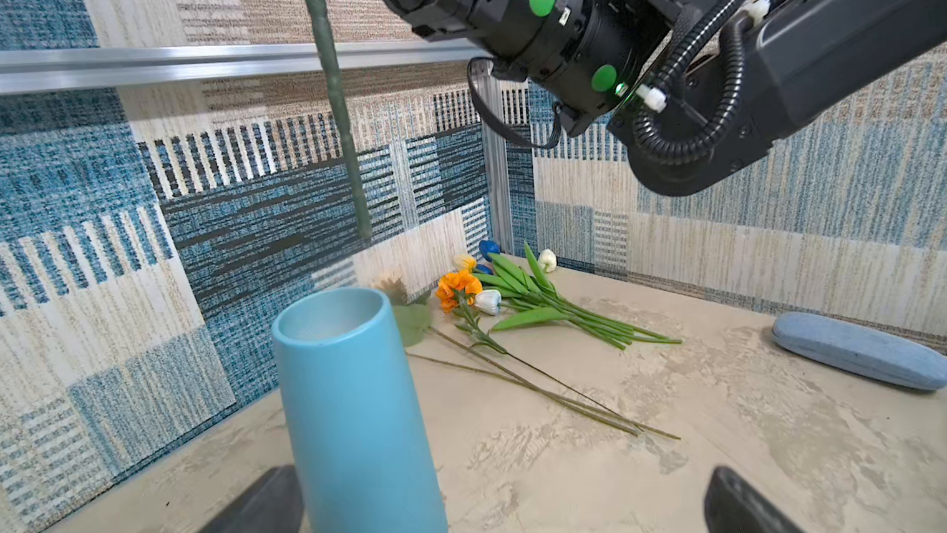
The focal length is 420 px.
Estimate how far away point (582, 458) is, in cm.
41.7
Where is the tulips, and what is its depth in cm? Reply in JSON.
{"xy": [545, 304], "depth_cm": 66.9}
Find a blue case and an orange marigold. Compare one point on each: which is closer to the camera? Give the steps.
Blue case: at (862, 349), depth ≈ 47.1 cm
Orange marigold: at (458, 286), depth ≈ 68.1 cm
Compare the depths: 47.1 < 68.1
Answer: blue case
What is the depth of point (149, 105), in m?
0.44
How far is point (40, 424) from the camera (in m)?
0.41
